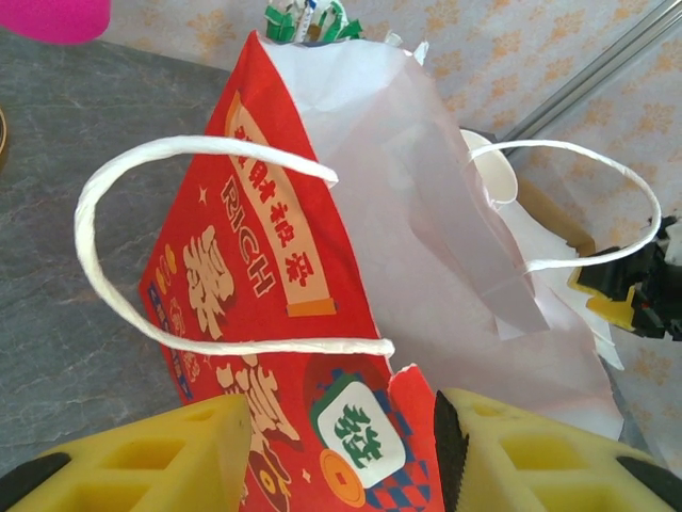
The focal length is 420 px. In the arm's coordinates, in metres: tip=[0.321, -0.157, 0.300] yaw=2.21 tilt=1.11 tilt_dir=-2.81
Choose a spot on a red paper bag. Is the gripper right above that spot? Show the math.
Red paper bag: pixel (252, 261)
Going straight down, the gripper lands at: (139, 487)
Offset right in the image: about -0.001 m
Offset up in the image: about 0.083 m
Image right, in the arm's axes = (cos(yaw), sin(yaw)) = (cos(2.21), sin(2.21)) = (-0.597, 0.803)
Image up, in the arm's axes = (-sin(yaw), cos(yaw)) = (-0.803, -0.597)
Move = offset right * image right + offset up * image up = -0.001 * (-0.597, 0.803) + 0.083 * (-0.803, -0.597) = (-0.066, -0.050) m
Target = tip + move = (0.321, -0.157) + (-0.066, -0.050) = (0.255, -0.207) m
Distance to move = sqrt((-0.066)^2 + (-0.050)^2) = 0.083 m
Lined up (within 0.02 m)? 0.083 >= 0.02, so no
